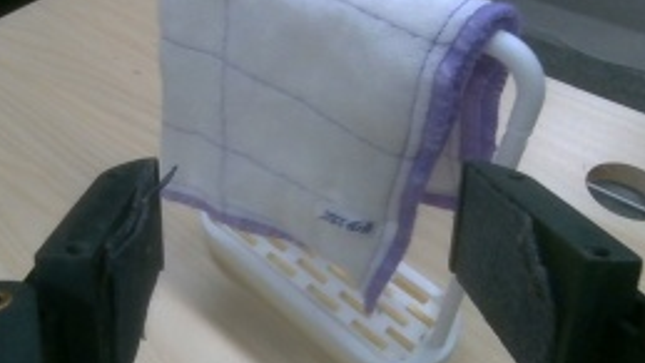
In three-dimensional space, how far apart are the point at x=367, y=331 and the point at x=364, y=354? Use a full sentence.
The vector from the point at x=367, y=331 to the point at x=364, y=354 has a length of 23 millimeters.
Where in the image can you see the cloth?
x=297, y=128
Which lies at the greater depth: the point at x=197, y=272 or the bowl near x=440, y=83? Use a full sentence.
The camera can't see the bowl from here.
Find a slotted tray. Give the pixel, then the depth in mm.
x=354, y=326, 292 millimeters
